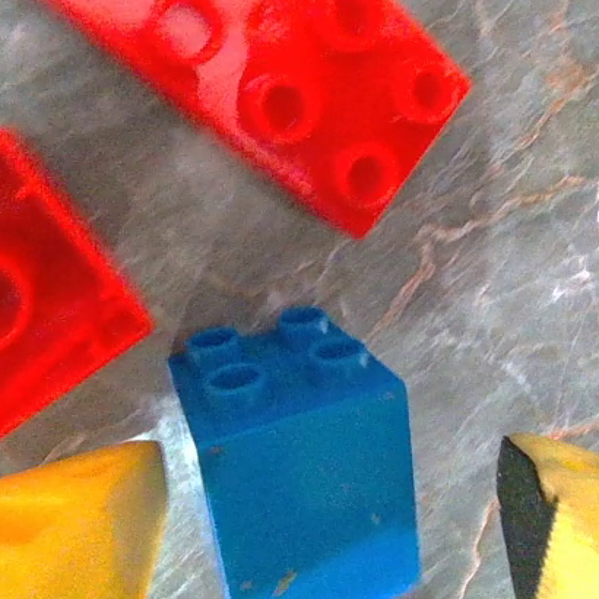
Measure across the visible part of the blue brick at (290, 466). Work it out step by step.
Physical span ≈ 3.1 cm
Endpoints: (205, 488), (409, 437)
Span in pixels = √((409 - 205)² + (488 - 437)²) = 210 px
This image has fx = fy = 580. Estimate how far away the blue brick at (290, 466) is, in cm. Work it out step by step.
Distance = focal length · physical span / span in pixels = 580 · 3.1 / 210 = 8.6 cm
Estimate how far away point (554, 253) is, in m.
0.131
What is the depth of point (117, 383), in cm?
10.0
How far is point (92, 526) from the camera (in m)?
0.070
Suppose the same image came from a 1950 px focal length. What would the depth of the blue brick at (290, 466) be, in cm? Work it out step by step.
Distance = focal length · physical span / span in pixels = 1950 · 3.1 / 210 = 28.8 cm
